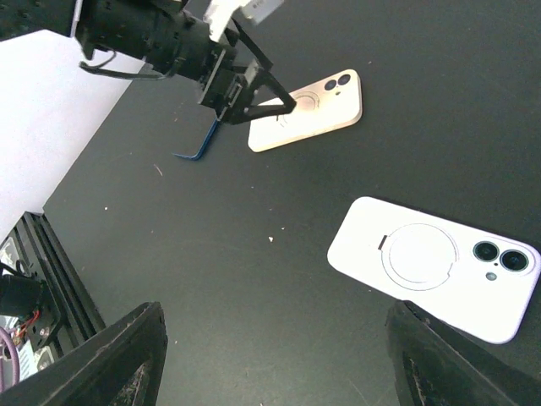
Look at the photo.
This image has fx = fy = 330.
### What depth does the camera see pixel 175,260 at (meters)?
It's roughly 0.437 m from the lens.

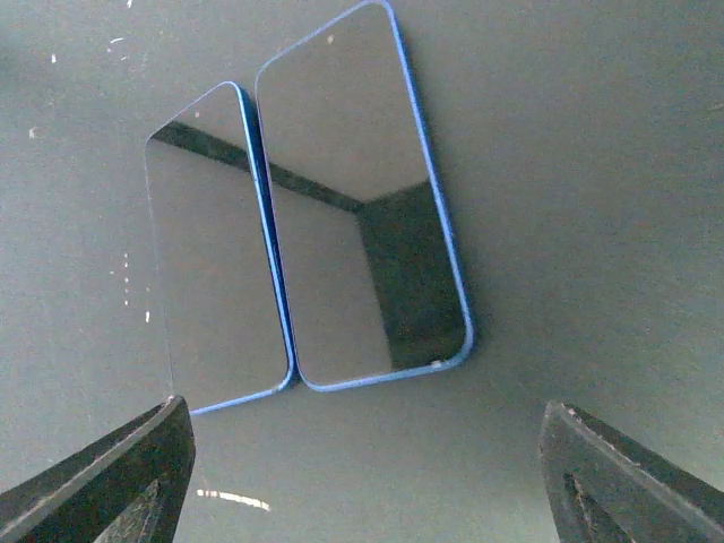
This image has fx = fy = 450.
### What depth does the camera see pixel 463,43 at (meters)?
It's roughly 0.166 m from the lens.

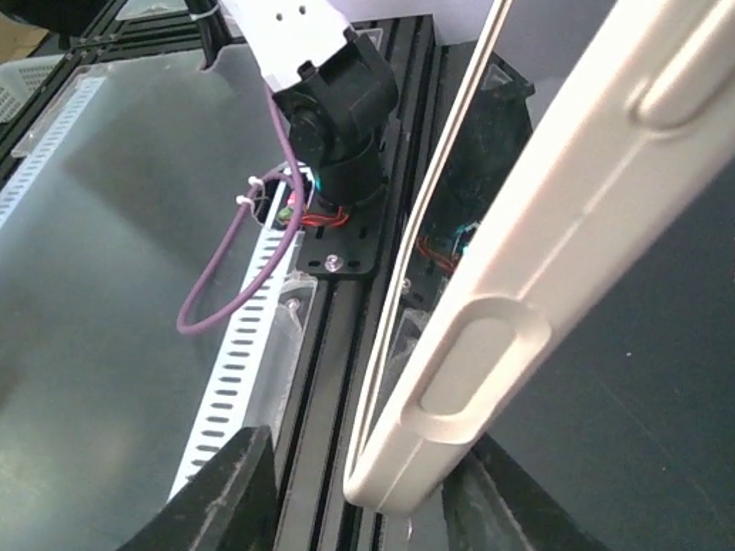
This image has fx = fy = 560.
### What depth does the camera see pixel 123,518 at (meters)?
It's roughly 0.390 m from the lens.

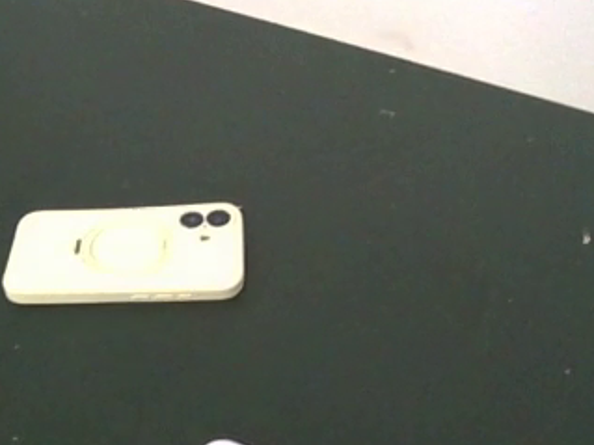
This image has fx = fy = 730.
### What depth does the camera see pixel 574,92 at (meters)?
It's roughly 0.595 m from the lens.

